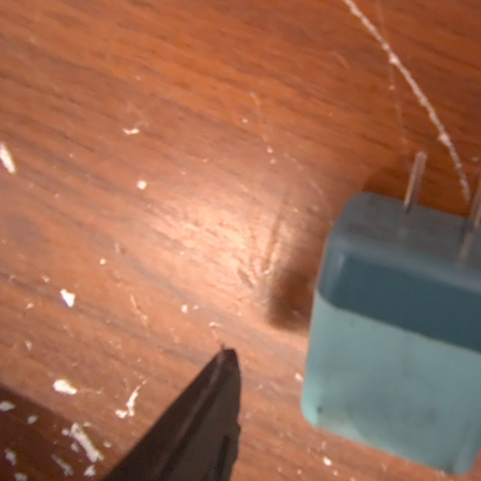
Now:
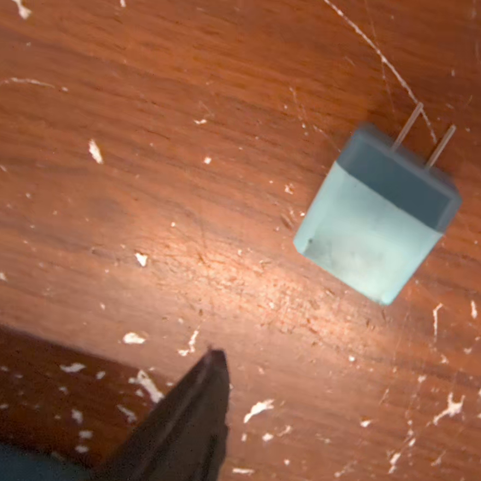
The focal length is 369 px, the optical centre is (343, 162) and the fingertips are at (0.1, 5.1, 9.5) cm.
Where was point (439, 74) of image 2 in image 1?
out of view
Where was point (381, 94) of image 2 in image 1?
[386, 113]
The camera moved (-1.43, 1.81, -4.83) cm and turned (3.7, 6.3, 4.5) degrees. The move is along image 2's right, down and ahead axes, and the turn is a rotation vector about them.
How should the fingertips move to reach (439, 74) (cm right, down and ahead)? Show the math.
Same point in image 1: out of view, so can't triangulate
Depth by eye ≈ 13.5 cm
Right of the camera ≈ 3.5 cm
Down from the camera ≈ -3.0 cm
Offset = (right, down, depth) − fingertips = (3.5, -3.0, 13.5) − (0.1, 5.1, 9.5) = (3.4, -8.1, 4.0) cm
Would the fingertips close on that exact spot? no
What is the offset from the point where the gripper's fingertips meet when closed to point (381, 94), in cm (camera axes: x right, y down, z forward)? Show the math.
Same point in image 1: (386, 113)
Lens distortion: small
With the camera's turn undone = (386, 113) rotated by (-3.7, -6.3, -4.5) degrees = (342, 136)
Shift in y = 136 − 94 = 42 px
Pixels from centre = 136 − 162 = -26 px
Depth = (focal length × move down − pixels from centre × move ahead) ÷ shift = (369 × 1.81 − (-26) × (-4.83)) ÷ 42 = (667.89 − 125.58) ÷ 42 = 542.31 ÷ 42 = 12.9 cm
Right of the camera ≈ 1.3 cm
Down from the camera ≈ -2.2 cm
Offset = (right, down, depth) − fingertips = (1.3, -2.2, 12.9) − (0.1, 5.1, 9.5) = (1.2, -7.3, 3.4) cm
Would the fingertips close on that exact spot? no
